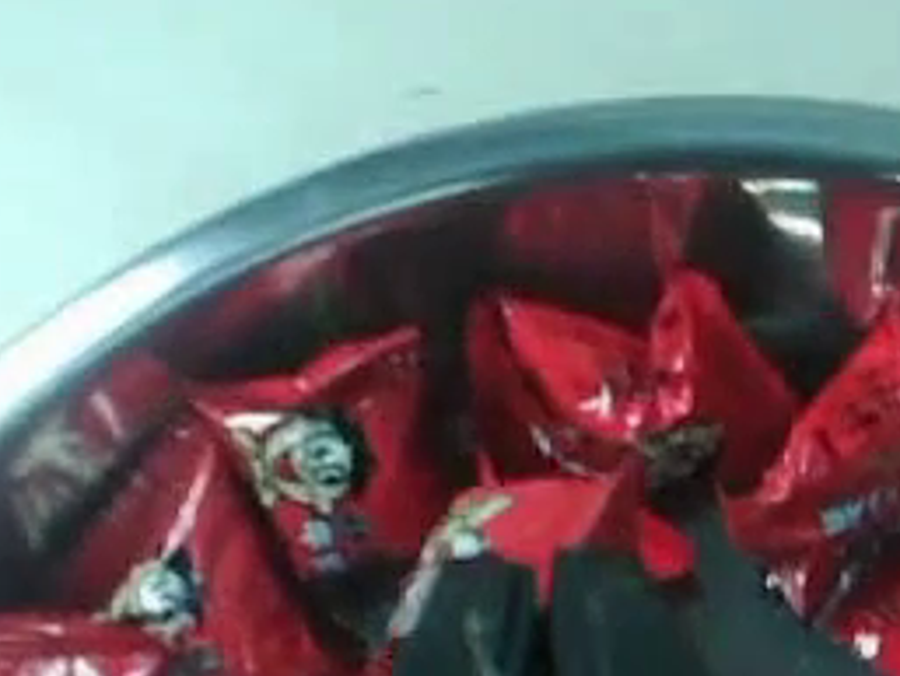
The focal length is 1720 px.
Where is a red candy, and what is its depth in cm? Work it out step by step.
Pixel: (330, 439)
Endpoints: (306, 370), (362, 569)
Size in the image = sqrt((362 - 306)**2 + (569 - 370)**2) = 207 px
Real size ~ 2.4 cm
Depth = focal length * real size / size in the image = 1720 * 2.4 / 207 = 19.9 cm
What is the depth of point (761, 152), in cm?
18.6
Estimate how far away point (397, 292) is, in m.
0.20
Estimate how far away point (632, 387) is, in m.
0.20
